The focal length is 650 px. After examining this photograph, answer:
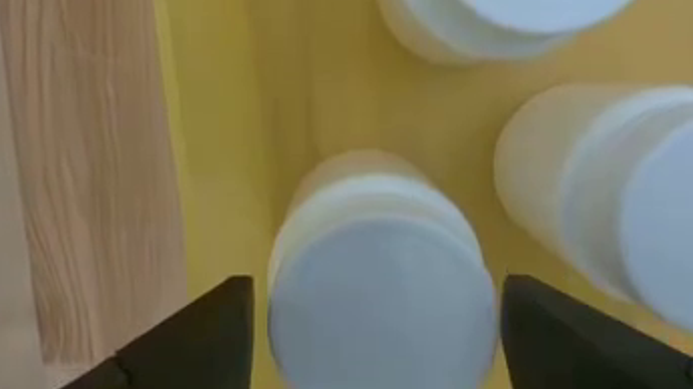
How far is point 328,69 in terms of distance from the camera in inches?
6.43

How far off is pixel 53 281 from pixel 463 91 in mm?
119

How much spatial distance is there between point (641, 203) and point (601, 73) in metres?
0.08

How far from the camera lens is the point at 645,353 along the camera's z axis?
0.08 m

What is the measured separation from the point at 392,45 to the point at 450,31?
5.8cm

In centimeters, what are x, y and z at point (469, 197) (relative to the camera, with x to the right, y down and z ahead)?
(3.2, 0.1, 17.0)

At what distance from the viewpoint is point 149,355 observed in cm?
7.4

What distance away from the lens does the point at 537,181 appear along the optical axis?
13.2 cm

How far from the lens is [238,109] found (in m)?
0.16

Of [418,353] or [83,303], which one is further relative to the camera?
[83,303]

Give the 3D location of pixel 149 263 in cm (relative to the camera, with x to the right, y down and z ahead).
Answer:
(-5.2, 1.8, 17.1)

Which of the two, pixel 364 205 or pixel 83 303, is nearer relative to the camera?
pixel 364 205

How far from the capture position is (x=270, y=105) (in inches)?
6.44

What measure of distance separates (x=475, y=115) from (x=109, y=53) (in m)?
0.09

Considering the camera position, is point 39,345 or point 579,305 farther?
point 39,345

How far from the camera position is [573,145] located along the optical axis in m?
0.12

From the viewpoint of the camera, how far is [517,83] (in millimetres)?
166

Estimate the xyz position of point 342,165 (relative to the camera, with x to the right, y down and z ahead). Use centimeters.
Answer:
(-0.1, -0.6, 14.4)

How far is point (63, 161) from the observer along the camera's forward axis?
166 millimetres

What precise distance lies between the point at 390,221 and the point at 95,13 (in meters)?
0.11
